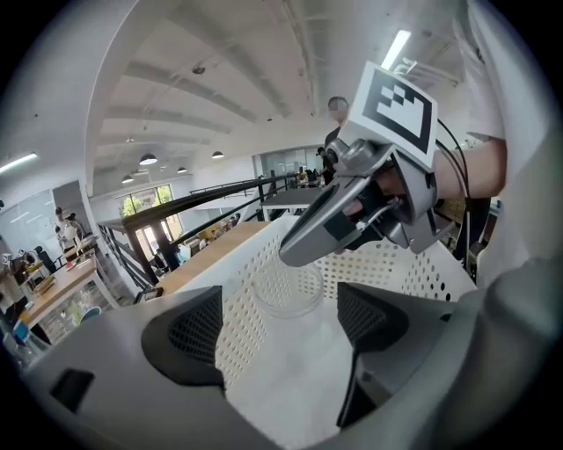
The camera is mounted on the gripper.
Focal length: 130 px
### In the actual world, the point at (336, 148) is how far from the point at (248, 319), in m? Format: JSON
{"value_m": 0.261}

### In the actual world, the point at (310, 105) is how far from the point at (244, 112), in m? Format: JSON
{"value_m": 2.303}

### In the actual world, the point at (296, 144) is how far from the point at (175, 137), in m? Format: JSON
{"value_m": 4.801}

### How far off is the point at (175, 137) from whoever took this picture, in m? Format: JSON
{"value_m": 3.759}

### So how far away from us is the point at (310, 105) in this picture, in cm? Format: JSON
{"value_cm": 361.4}

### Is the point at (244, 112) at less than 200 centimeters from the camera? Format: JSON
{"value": false}

